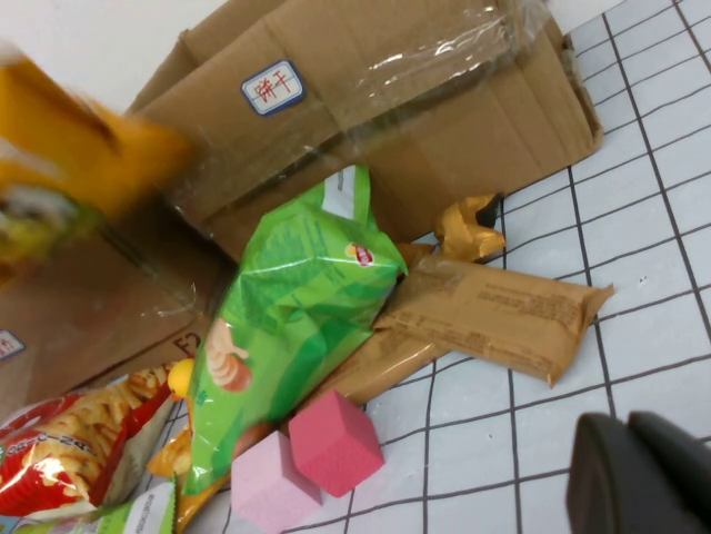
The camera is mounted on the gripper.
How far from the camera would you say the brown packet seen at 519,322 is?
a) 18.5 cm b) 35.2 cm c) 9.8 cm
b

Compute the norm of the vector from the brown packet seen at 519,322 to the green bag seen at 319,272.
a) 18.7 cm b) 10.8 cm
b

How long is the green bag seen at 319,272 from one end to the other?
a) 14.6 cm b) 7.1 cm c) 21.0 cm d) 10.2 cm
c

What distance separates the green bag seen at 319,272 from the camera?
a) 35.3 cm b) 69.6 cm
a

